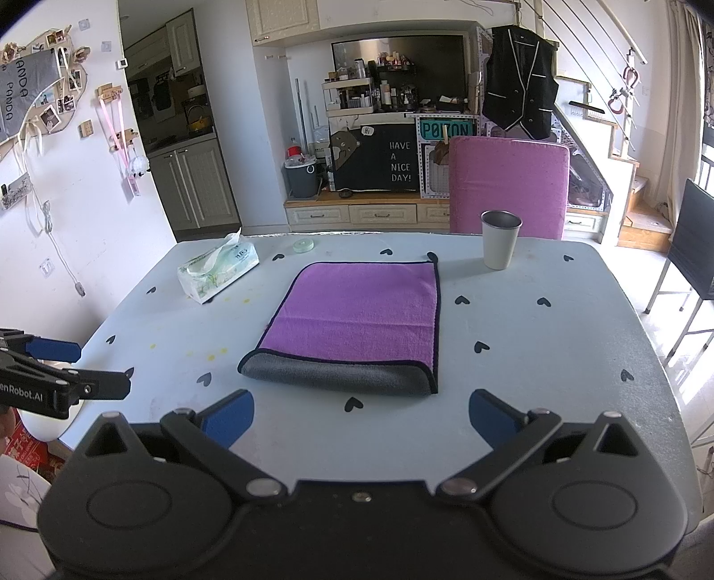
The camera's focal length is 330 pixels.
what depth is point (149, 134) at Roughly 248 centimetres from the viewpoint.
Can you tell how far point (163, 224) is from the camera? I'd say 130 centimetres.
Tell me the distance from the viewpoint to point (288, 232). 253 centimetres or so.
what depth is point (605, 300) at The camera is 53 centimetres from point (605, 300).
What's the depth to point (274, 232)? Close to 256 centimetres.
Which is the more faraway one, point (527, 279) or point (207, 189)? Farther: point (207, 189)
